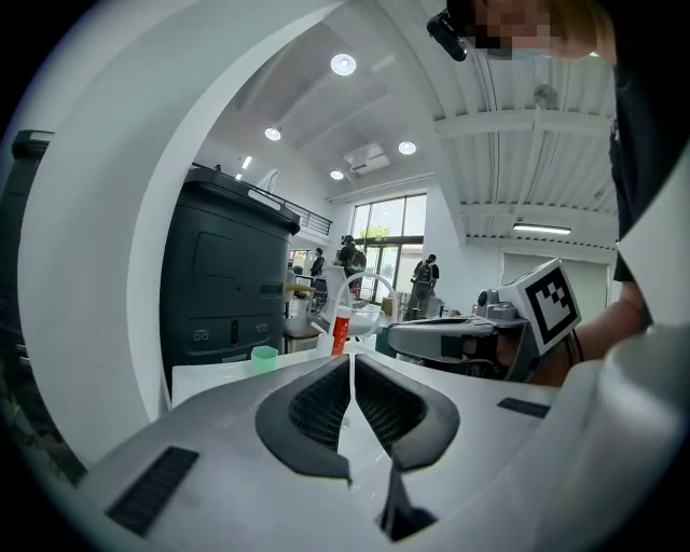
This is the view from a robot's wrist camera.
Prompt: the depth at pixel (x=340, y=174)?
Response: It's roughly 5.62 metres from the lens.

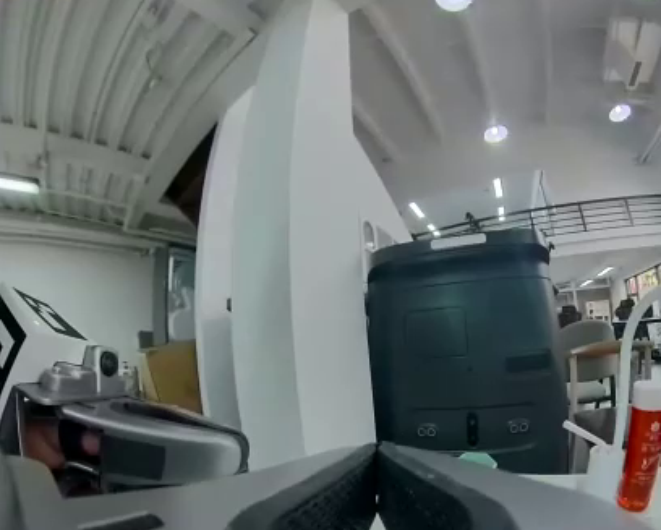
Prompt: the depth at pixel (x=423, y=240)?
Response: It's roughly 0.55 metres from the lens.

